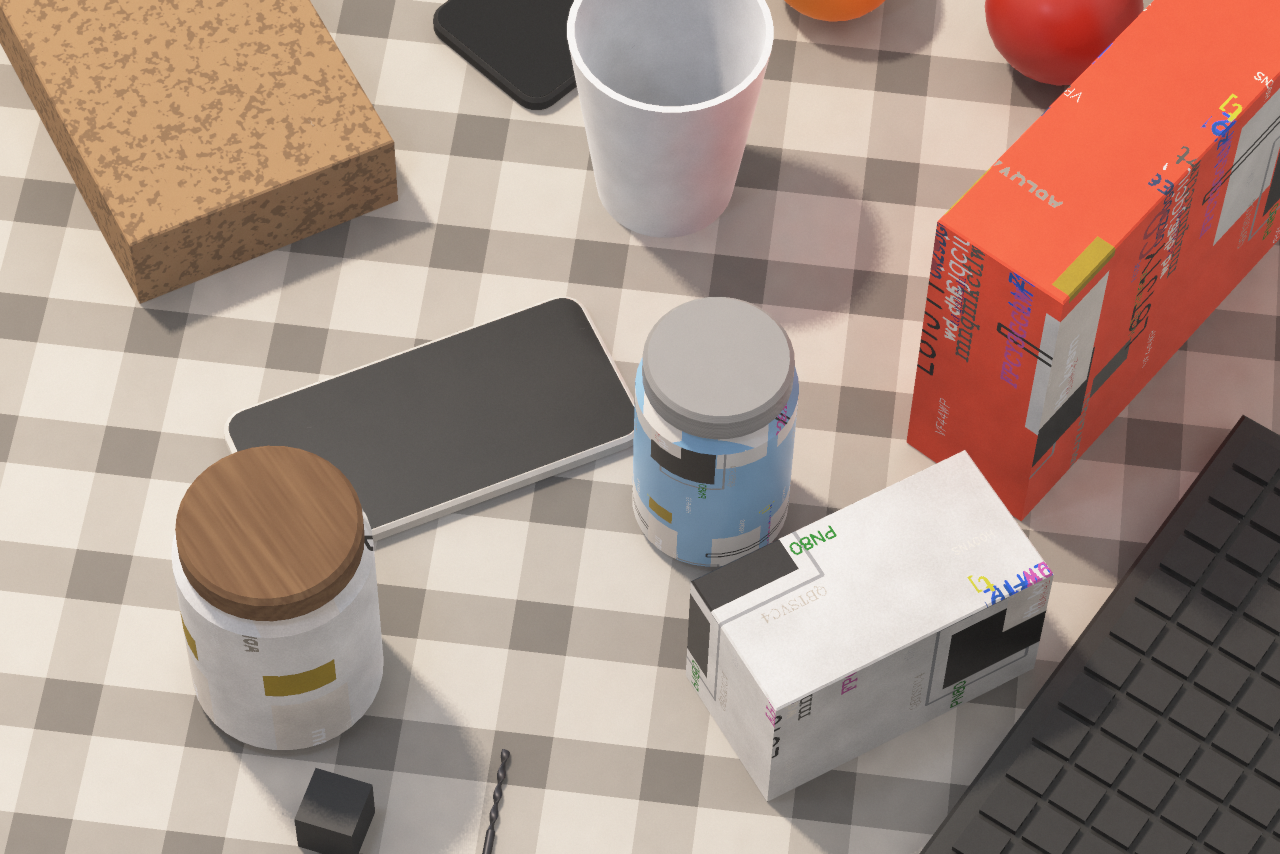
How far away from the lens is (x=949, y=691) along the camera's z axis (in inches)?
56.90

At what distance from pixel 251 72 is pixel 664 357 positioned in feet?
0.854

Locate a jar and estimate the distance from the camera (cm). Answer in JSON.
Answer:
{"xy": [714, 431], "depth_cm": 140.9}

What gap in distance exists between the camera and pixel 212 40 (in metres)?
1.579

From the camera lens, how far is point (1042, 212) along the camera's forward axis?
55.10 inches

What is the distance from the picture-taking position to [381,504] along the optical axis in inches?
58.98

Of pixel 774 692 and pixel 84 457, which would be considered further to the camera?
pixel 84 457

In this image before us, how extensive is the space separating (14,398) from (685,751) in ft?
1.036

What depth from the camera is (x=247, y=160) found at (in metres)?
1.546

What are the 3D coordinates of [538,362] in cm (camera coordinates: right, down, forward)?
(-4.1, -2.6, 153.6)

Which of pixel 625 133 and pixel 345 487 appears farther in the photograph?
pixel 625 133

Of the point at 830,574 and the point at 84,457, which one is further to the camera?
the point at 84,457

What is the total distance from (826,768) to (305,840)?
201mm

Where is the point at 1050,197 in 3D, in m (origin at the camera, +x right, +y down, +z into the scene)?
(0.153, -0.086, 1.403)

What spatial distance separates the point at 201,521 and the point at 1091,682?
34.9cm

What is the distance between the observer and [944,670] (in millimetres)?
1427

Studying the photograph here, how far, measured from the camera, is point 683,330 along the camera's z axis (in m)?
1.424

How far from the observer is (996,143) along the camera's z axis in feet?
5.282
